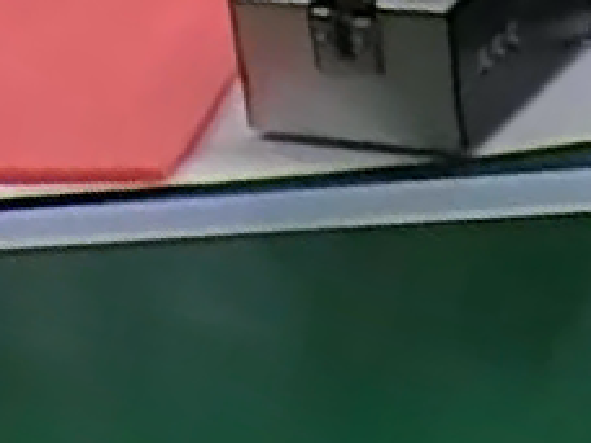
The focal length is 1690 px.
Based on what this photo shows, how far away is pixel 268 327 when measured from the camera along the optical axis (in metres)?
1.45

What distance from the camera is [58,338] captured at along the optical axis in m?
1.36

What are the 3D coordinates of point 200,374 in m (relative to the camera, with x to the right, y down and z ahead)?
(-0.079, 0.129, 1.436)

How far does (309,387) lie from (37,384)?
0.813ft

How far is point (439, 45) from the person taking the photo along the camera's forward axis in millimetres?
809

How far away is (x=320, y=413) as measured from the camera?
1.49 metres

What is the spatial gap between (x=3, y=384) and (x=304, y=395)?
274 mm

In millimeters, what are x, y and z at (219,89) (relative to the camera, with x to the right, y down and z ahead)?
(-41, -70, 902)

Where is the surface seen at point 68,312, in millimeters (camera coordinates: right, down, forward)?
(-180, 72, 1363)

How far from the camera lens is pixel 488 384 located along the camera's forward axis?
1.51 metres

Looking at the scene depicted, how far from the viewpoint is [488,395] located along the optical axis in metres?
1.51

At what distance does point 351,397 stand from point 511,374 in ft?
0.48

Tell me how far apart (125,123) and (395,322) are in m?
0.65

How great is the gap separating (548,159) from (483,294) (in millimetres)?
689

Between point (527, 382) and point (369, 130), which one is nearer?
point (369, 130)

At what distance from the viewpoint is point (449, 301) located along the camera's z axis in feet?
4.90

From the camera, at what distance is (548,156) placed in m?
0.82

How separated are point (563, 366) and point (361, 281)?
0.661 feet

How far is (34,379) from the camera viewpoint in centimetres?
136.2

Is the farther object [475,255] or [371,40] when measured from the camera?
[475,255]
